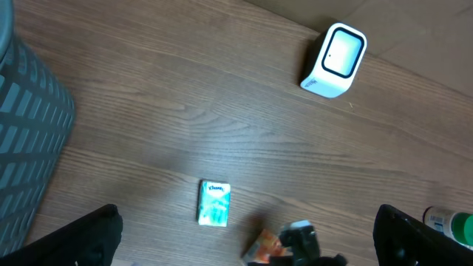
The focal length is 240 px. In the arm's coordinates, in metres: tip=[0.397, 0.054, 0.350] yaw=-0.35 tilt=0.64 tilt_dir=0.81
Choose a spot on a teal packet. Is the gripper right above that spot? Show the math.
Teal packet: at (214, 199)
Where the gripper would land: (181, 174)
Error right in the image ≈ 0.056 m
Error up in the image ≈ -0.040 m
Image right, in the arm's axes = (cos(yaw), sin(yaw)) = (cos(-0.35), sin(-0.35)) = (0.939, -0.343)
Image up, in the arm's axes = (-sin(yaw), cos(yaw)) = (0.343, 0.939)
Move = error right × image right + error up × image up = 0.056 × (0.939, -0.343) + (-0.040) × (0.343, 0.939) = (0.039, -0.057) m
Target = tip + move = (0.397, 0.054) + (0.039, -0.057) = (0.436, -0.003) m
Length of the move = √(0.039² + (-0.057)²) = 0.069 m
Lined up (within 0.02 m)? 0.069 ≥ 0.02, so no
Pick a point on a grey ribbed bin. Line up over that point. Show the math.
Grey ribbed bin: at (37, 107)
Where the gripper would land: (181, 174)
Error right in the image ≈ -0.161 m
Error up in the image ≈ 0.077 m
Image right, in the arm's axes = (cos(yaw), sin(yaw)) = (cos(-0.35), sin(-0.35)) = (0.939, -0.343)
Image up, in the arm's axes = (-sin(yaw), cos(yaw)) = (0.343, 0.939)
Move = error right × image right + error up × image up = -0.161 × (0.939, -0.343) + 0.077 × (0.343, 0.939) = (-0.125, 0.128) m
Target = tip + move = (0.397, 0.054) + (-0.125, 0.128) = (0.272, 0.182) m
Length of the move = √((-0.125)² + 0.128²) = 0.179 m
Lined up already (within 0.02 m)? 0.179 ≥ 0.02, so no
